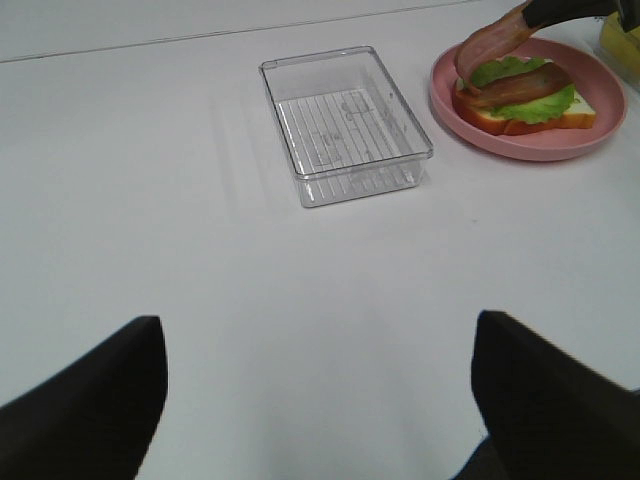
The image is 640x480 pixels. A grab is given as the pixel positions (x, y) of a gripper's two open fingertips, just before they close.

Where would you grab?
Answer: [[366, 112], [401, 87]]

